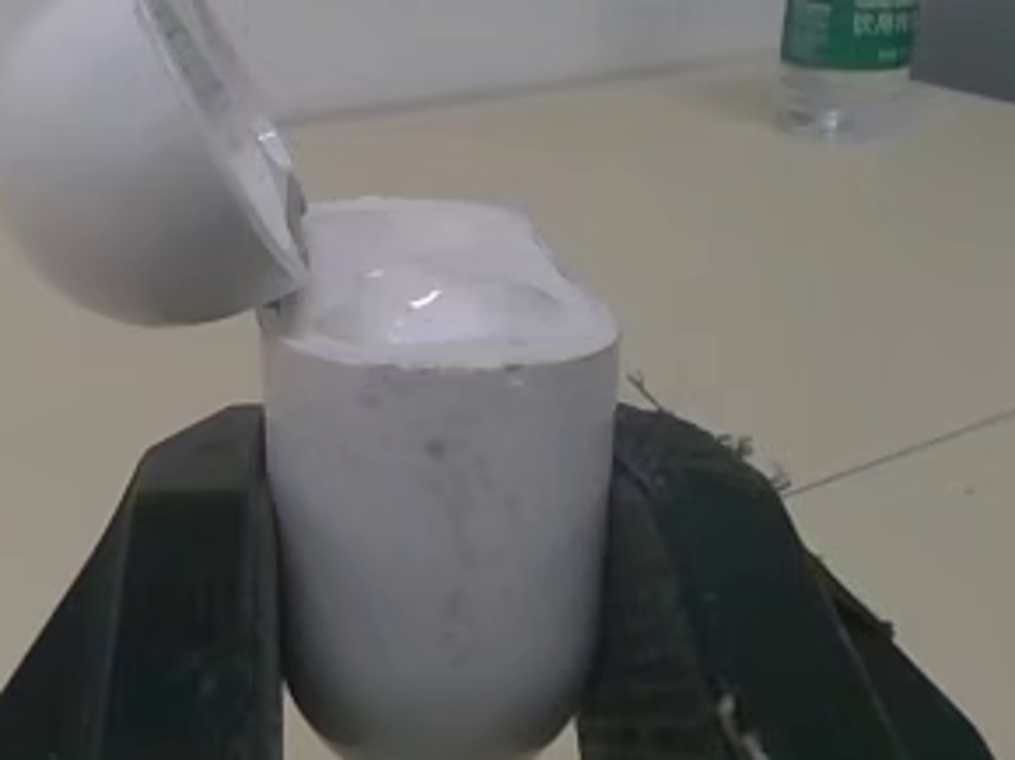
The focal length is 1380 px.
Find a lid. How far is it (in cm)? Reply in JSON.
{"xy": [145, 183], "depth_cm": 7.3}
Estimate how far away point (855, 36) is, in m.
0.68
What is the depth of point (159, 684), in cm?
6.4
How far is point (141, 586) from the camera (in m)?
0.07
